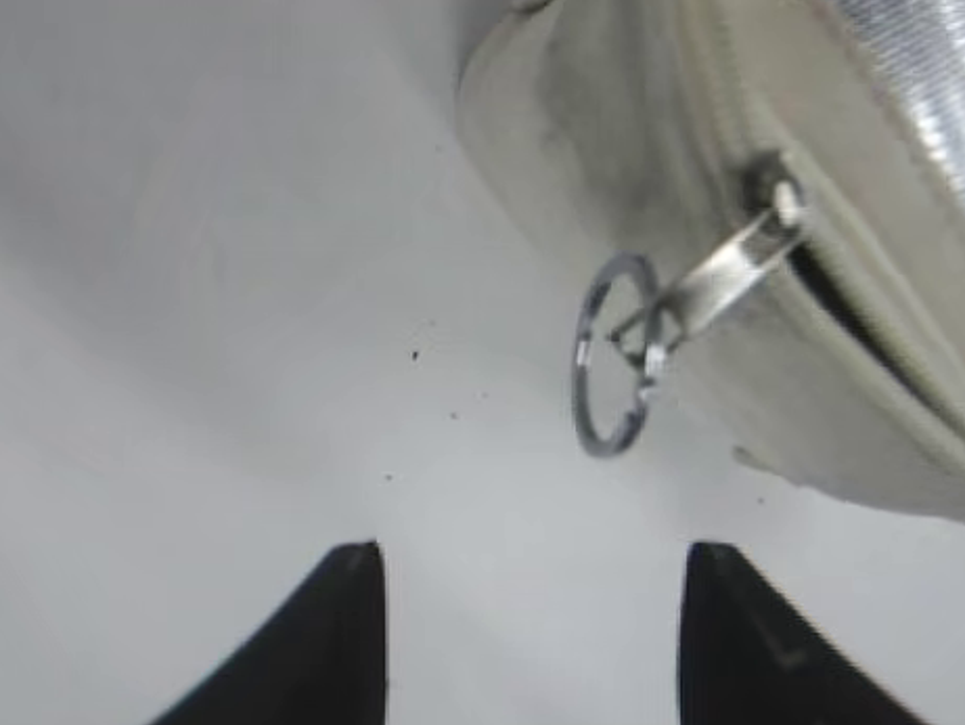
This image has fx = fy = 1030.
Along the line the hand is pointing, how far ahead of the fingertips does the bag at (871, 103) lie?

3.8cm or so.

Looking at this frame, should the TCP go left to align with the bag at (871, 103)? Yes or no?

No.

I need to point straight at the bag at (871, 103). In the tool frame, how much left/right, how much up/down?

You'd move 4.4cm to the right and 5.6cm up.

